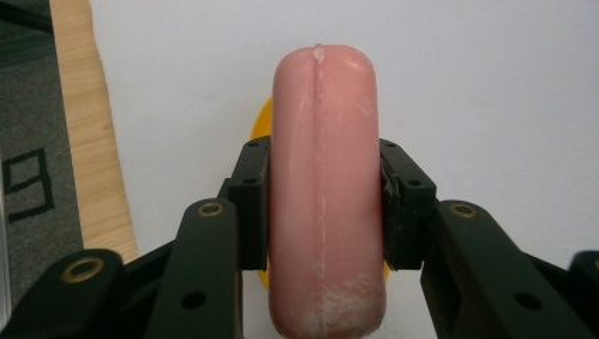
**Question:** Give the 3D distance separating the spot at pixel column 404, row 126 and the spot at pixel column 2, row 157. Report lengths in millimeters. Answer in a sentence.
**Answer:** The estimated distance from the spot at pixel column 2, row 157 to the spot at pixel column 404, row 126 is 1307mm.

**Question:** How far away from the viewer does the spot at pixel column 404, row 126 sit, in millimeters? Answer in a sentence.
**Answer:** The range from the camera to the spot at pixel column 404, row 126 is 223mm.

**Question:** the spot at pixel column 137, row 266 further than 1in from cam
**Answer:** Yes

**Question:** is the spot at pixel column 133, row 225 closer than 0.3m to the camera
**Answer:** Yes

